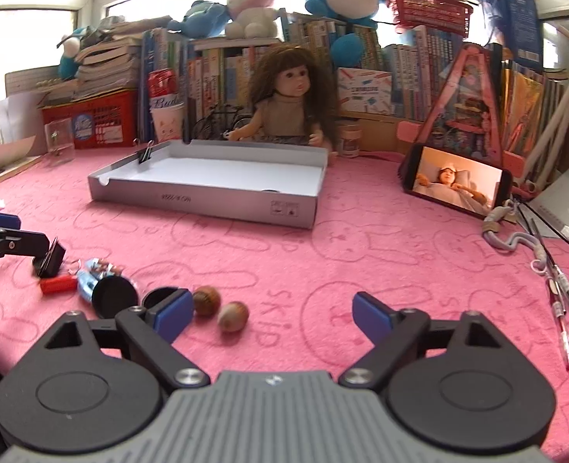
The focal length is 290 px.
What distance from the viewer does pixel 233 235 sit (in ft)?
0.907

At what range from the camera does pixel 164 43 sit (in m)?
0.546

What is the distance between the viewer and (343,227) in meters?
0.302

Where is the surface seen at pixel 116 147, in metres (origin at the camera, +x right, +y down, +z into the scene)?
(-0.438, -0.217, 0.642)

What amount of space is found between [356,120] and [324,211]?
33.8cm

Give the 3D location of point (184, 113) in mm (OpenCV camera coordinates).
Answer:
(-243, -287, 637)

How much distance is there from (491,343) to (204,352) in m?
0.148

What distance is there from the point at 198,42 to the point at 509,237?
0.723 metres

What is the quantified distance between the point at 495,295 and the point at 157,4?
3.623 ft

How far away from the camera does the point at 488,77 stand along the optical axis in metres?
0.291

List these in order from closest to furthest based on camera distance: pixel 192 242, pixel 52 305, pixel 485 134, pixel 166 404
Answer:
pixel 166 404 < pixel 52 305 < pixel 192 242 < pixel 485 134

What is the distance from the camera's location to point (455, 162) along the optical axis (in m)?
0.362

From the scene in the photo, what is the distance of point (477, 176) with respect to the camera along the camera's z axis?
13.50 inches

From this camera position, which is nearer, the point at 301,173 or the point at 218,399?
the point at 218,399

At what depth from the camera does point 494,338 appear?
0.065 m

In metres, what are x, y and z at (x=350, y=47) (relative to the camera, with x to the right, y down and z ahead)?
(0.144, -0.391, 0.517)

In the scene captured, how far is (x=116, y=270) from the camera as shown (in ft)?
0.652

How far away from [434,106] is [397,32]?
1.265ft

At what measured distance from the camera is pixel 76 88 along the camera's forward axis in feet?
1.861

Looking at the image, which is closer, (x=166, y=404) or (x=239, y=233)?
(x=166, y=404)

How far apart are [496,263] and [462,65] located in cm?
28.1

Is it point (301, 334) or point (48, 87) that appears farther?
point (48, 87)

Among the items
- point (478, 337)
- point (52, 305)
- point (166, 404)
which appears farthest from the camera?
point (52, 305)
